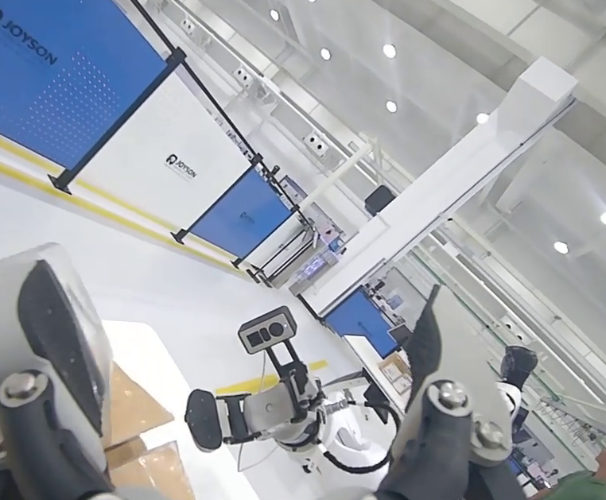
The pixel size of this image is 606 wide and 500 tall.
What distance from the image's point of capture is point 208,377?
2.296 m

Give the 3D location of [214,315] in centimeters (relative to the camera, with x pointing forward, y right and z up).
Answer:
(316.3, -74.9, -56.3)

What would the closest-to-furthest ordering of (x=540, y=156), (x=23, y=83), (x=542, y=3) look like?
(x=23, y=83) → (x=542, y=3) → (x=540, y=156)

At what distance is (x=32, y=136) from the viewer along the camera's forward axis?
1923mm

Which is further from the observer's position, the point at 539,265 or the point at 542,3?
the point at 539,265

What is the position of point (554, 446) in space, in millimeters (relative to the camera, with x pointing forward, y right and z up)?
(8290, 5279, -4139)

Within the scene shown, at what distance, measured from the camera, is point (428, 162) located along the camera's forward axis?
8.550 m

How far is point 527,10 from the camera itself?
6.669m

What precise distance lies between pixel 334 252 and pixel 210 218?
12.572 ft

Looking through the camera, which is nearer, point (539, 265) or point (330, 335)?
point (330, 335)

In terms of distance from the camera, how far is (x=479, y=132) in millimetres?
7057

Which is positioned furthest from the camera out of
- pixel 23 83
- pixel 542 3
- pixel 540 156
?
pixel 540 156

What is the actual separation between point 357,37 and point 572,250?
6.383 meters

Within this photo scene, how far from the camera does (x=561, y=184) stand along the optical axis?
7912mm

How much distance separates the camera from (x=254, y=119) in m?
8.706

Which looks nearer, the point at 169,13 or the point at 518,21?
the point at 518,21

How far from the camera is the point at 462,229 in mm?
9066

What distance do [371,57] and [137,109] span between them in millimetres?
7424

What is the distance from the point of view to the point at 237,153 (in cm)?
327.5

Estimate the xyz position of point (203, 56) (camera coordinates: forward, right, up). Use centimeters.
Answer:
(824.6, -217.8, 424.8)

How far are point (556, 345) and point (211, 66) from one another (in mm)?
9470

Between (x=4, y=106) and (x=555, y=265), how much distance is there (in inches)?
386.21

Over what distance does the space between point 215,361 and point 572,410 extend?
8828 mm
